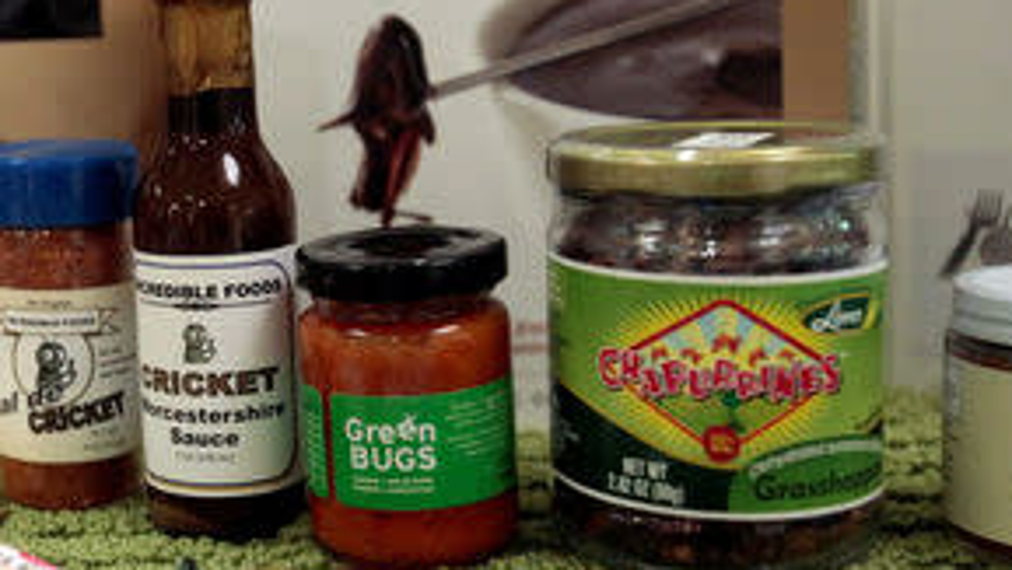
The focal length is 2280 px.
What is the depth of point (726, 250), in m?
0.578
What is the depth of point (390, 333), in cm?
59.1
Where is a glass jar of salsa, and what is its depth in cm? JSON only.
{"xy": [407, 396], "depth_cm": 59.0}
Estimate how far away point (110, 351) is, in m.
0.660
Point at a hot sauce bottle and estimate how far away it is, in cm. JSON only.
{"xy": [211, 264], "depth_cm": 62.0}
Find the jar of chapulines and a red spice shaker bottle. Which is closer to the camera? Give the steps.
Jar of chapulines: pixel (719, 344), depth ~ 57.5 cm
Red spice shaker bottle: pixel (61, 319), depth ~ 65.5 cm
Comparison: 57.5 < 65.5
Closer: jar of chapulines
